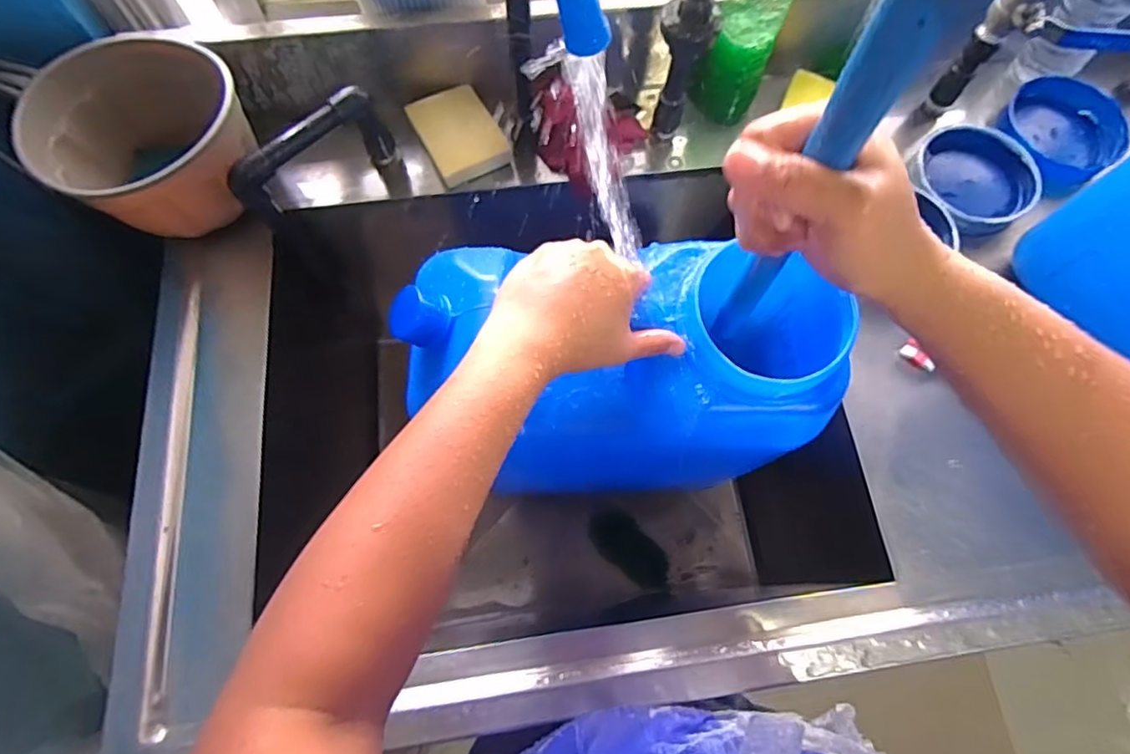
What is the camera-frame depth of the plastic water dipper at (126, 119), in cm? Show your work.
Edge pixels: (10, 139), (255, 139)
True span across the view ≈ 22.4 cm
Span in pixels = 255 − 10 = 245 px
Focal length ≈ 590 px
Distance from the camera = focal length × true span ÷ span in pixels = 590 × 22.4 ÷ 245 = 53.9 cm
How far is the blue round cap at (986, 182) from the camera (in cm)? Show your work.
Edge pixels: (937, 130), (1014, 223)
True span across the view ≈ 12.6 cm
Span in pixels = √((1014 − 937)² + (223 − 130)²) = 121 px
Distance from the camera = focal length × true span ÷ span in pixels = 590 × 12.6 ÷ 121 = 61.4 cm
